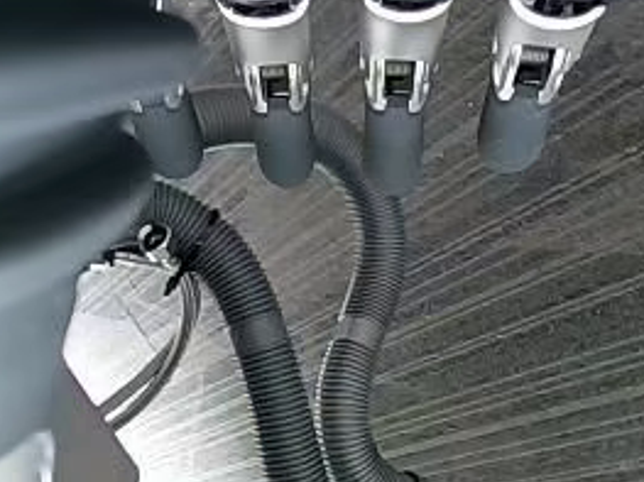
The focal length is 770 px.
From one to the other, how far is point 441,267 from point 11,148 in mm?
779

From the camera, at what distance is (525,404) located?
835 mm

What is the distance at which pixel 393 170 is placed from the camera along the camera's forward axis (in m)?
0.19

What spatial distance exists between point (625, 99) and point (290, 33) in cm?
55.2

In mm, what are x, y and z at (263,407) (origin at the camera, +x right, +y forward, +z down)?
(-35, 457, 101)

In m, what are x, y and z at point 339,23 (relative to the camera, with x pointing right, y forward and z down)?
(0.017, 0.757, -0.209)

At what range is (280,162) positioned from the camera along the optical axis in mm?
184

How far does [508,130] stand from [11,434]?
139 millimetres

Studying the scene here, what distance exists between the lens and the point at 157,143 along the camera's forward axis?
166 mm

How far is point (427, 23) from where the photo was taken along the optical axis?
0.16 m

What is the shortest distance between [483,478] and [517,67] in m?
0.84

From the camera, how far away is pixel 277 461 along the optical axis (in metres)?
0.46

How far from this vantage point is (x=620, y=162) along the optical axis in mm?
658

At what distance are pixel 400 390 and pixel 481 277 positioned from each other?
0.21 m

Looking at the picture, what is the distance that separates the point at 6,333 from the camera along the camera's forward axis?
59 millimetres

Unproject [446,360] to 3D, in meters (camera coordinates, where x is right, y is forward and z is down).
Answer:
(0.142, 0.871, 0.139)

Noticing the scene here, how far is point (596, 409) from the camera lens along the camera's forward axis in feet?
2.57
